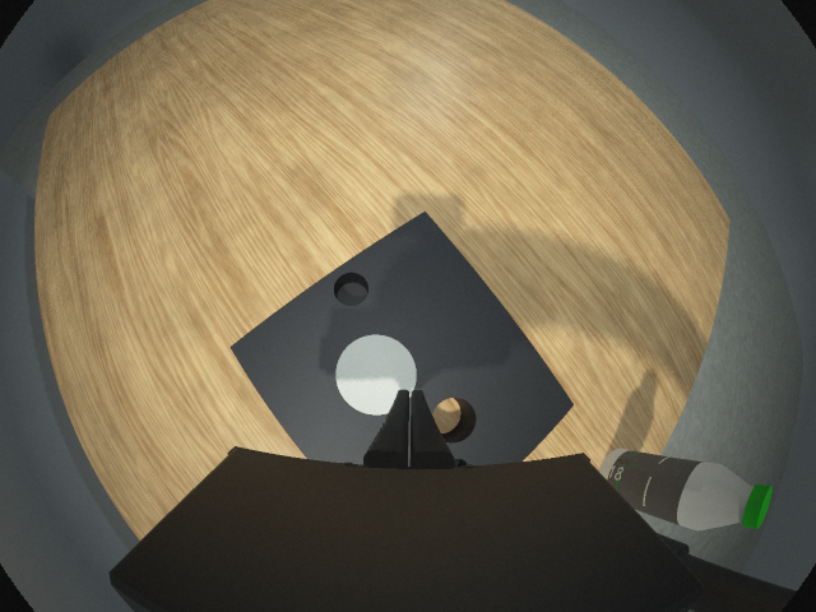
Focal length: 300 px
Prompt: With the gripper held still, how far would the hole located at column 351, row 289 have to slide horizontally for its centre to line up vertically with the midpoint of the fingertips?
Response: Roughly 3.0 inches.

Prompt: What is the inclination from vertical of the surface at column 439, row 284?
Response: Roughly 90°.

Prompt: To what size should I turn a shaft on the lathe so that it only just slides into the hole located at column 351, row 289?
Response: Roughly 0.9 inches.

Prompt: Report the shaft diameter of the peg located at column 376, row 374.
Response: Roughly 1.9 inches.

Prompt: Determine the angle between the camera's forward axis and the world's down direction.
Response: Roughly 15°.

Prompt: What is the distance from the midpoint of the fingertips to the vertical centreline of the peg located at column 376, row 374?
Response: Roughly 0.9 inches.

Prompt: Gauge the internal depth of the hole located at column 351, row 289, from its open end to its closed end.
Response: Roughly 0.9 inches.

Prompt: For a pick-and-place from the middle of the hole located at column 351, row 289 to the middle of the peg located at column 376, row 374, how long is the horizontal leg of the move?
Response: Roughly 2.2 inches.

